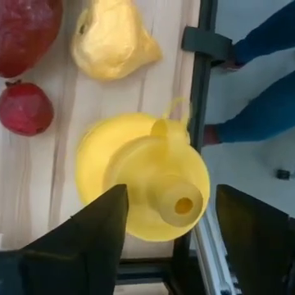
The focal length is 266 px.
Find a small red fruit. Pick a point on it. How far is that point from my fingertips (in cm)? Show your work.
Where the fingertips would meet: pixel (174, 196), depth ~ 11.0 cm
Small red fruit: pixel (24, 108), depth ~ 22.3 cm
Forward = object depth - fingertip depth = 22.3 - 11.0 = 11.3 cm
Right of the fingertips ~ -11.5 cm
Down from the fingertips ~ -5.4 cm
Total distance = sqrt(forward**2 + right**2 + down**2) = sqrt(11.3**2 + (-11.5)**2 + (-5.4)**2) = 17.0 cm
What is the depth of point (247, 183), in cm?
132.5
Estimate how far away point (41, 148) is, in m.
0.266
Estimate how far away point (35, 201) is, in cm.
26.9
